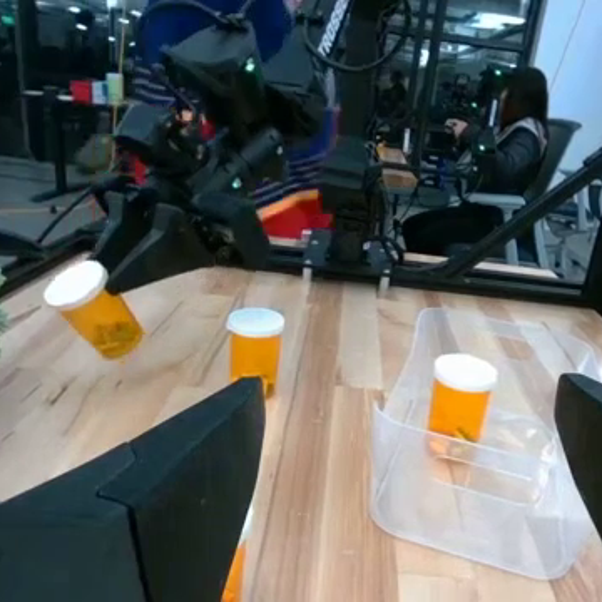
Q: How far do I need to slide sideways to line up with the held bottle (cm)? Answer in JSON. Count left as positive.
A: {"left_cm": 21.0}
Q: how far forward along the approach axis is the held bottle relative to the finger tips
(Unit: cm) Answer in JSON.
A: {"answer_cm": 27.3}
